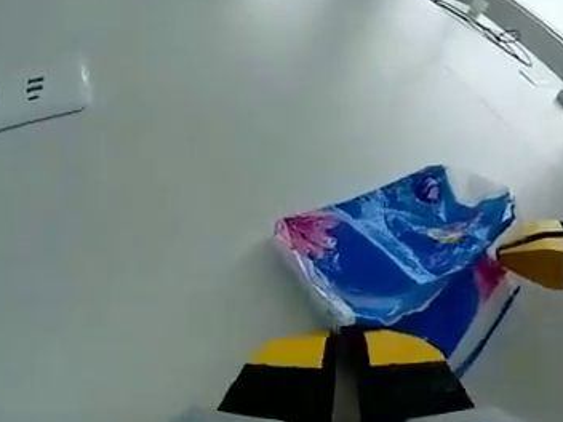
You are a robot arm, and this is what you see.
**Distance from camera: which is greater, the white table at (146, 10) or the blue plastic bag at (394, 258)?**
The white table

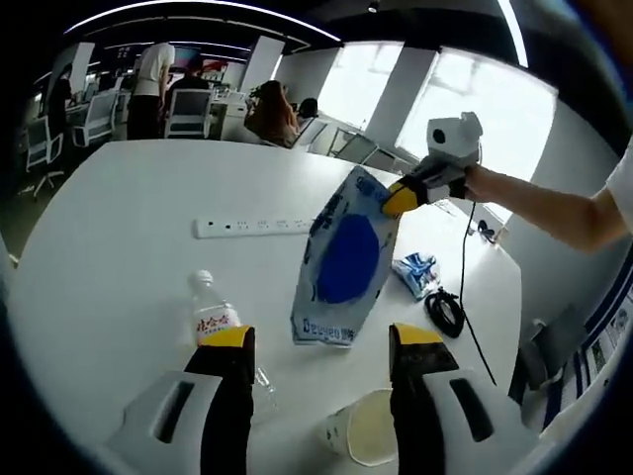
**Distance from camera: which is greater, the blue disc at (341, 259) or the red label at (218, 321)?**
The blue disc

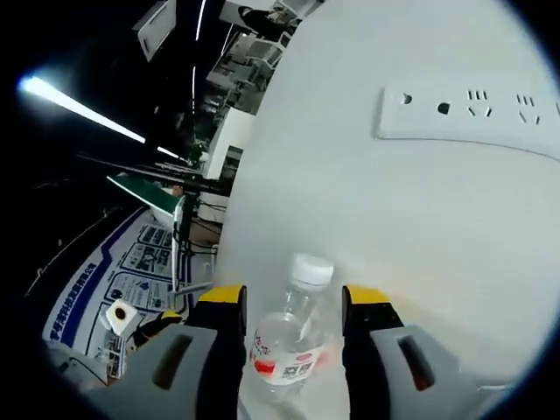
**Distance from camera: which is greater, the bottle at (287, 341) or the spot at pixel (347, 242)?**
The spot at pixel (347, 242)

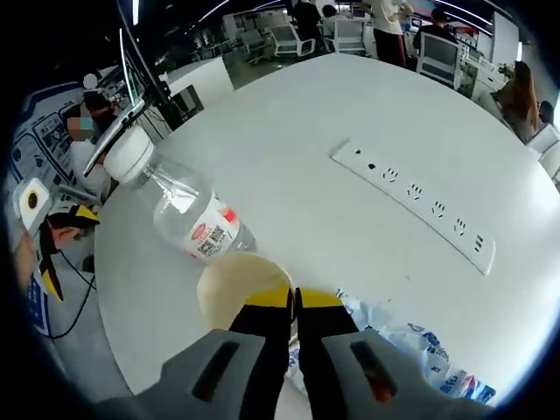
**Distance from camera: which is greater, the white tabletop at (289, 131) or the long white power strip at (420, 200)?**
The white tabletop

